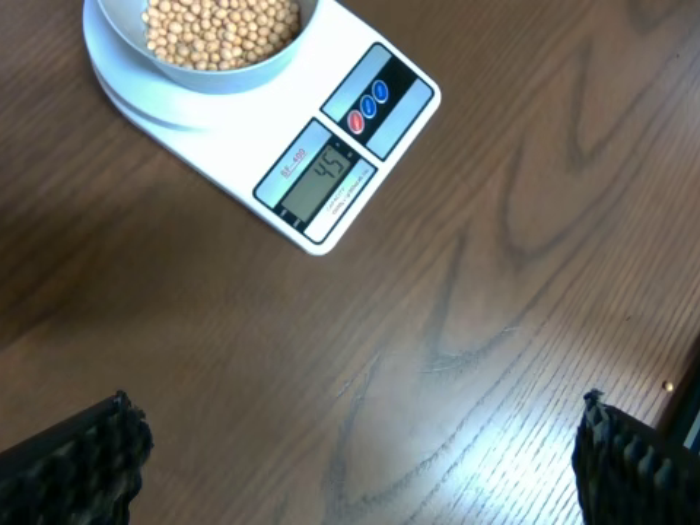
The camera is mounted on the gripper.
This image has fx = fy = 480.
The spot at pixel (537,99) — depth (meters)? 0.362 meters.
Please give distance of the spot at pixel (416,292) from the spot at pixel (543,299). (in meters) 0.095 meters.
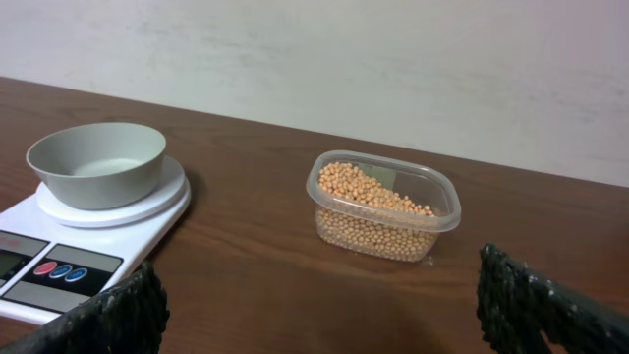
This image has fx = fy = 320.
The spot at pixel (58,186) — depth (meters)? 0.276 meters.
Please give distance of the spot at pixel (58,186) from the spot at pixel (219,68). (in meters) 0.388 meters.
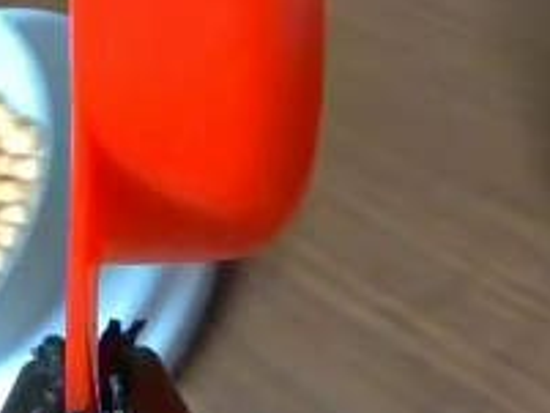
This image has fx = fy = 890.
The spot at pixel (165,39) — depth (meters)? 0.095 meters.
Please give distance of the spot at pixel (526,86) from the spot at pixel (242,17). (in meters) 0.200 meters.
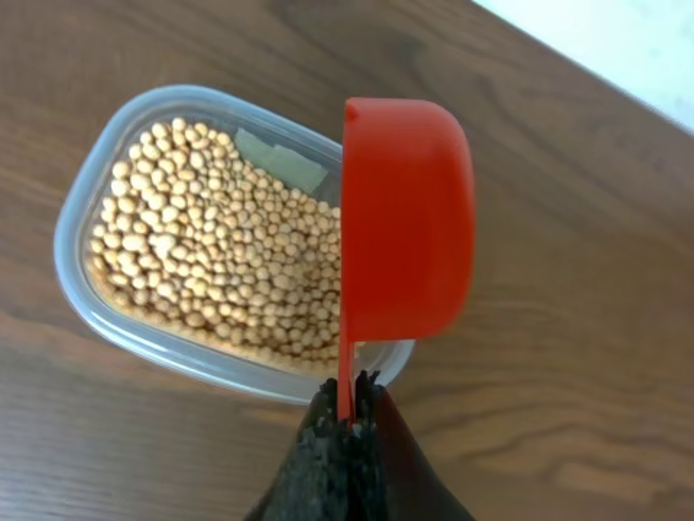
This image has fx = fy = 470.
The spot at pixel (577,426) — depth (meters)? 0.354 meters.
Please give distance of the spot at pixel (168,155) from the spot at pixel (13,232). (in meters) 0.096 meters.
